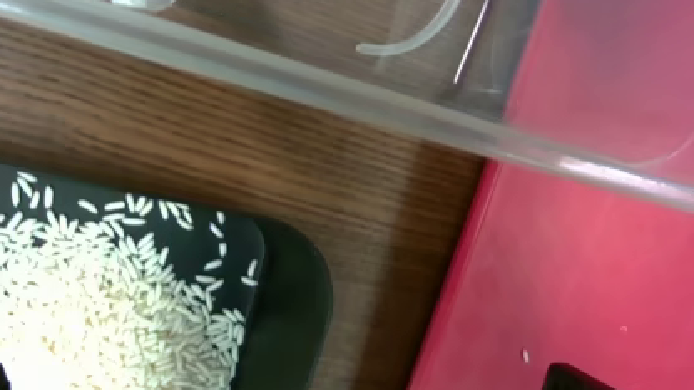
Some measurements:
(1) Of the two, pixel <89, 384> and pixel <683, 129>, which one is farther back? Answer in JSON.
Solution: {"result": "pixel <89, 384>"}
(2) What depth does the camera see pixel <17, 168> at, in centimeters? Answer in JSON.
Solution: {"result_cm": 14.6}
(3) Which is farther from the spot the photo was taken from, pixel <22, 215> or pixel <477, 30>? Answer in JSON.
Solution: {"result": "pixel <477, 30>"}
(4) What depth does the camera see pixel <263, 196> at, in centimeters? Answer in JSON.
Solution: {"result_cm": 17.7}
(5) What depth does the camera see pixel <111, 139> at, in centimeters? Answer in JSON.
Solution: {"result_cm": 15.6}
